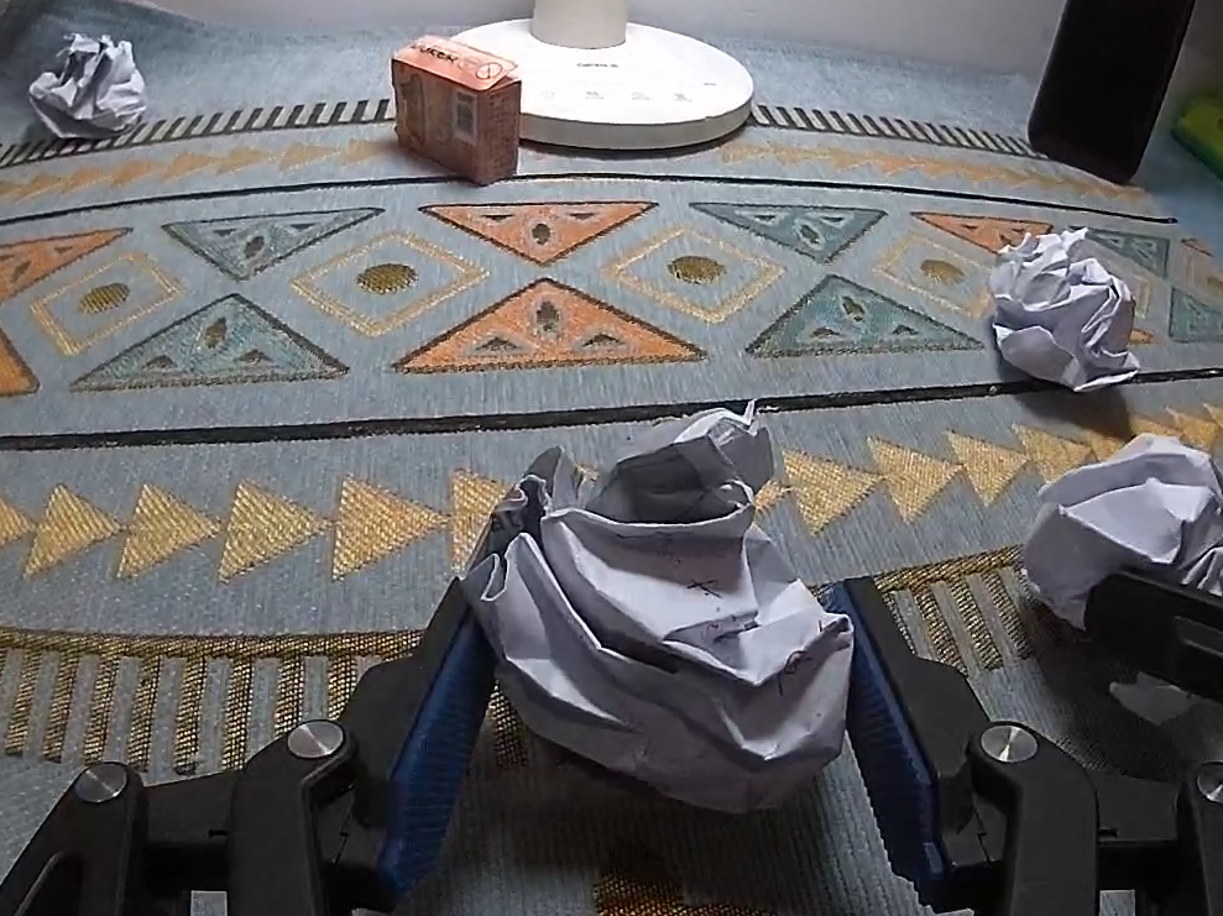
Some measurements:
Question: A scanner reads this picture one horizontal line at a time, beginning with the bottom line. Which of the crumpled paper ball or the white lamp does it reach first?
A. the white lamp
B. the crumpled paper ball
Answer: B

Question: If the lens is focused on the white lamp, should I tell the photographer to turn the focus farther or nearer to sharpen the crumpled paper ball?
A. farther
B. nearer
Answer: B

Question: In image coordinates where y increases downward, which object has the smaller y value: the white lamp or the crumpled paper ball?
A. the crumpled paper ball
B. the white lamp
Answer: B

